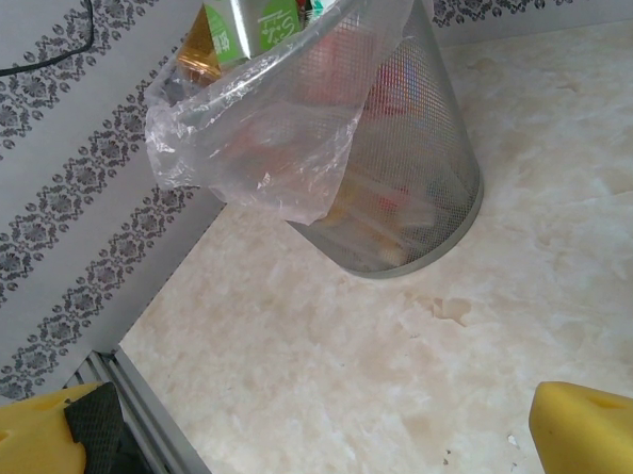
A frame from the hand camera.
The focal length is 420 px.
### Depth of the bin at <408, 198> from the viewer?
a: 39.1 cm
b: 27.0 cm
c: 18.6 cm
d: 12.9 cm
a

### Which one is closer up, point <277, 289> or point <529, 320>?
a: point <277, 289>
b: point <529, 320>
b

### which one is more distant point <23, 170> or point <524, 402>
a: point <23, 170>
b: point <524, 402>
a

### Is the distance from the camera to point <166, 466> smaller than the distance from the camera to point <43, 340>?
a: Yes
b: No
a

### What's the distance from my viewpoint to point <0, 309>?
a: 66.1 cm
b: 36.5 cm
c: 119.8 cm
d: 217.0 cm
a

